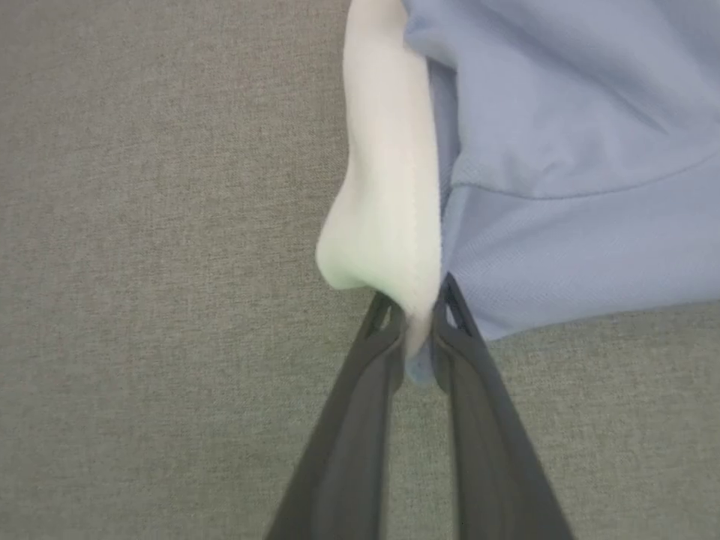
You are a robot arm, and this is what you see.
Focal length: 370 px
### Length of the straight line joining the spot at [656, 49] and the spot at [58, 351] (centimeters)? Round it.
28

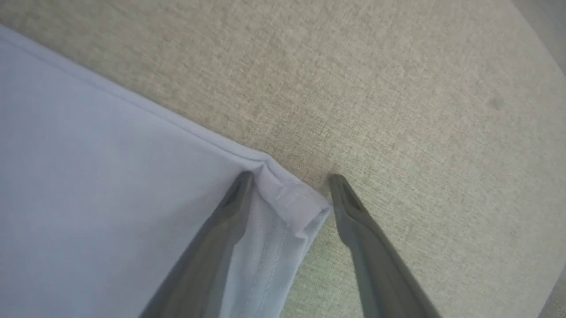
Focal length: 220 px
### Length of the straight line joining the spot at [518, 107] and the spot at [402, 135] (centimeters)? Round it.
9

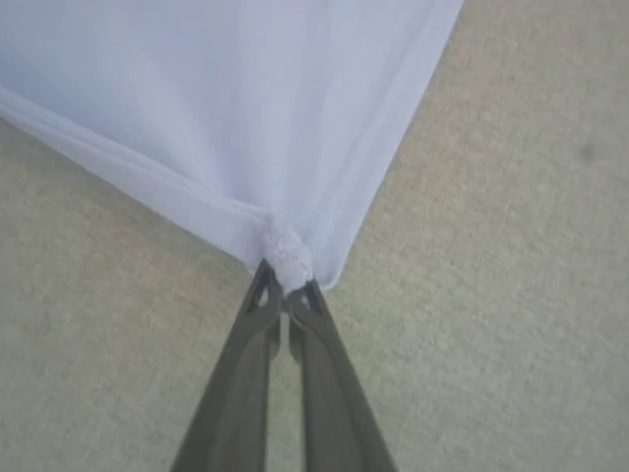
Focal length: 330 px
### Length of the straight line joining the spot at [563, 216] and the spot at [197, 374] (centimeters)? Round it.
18

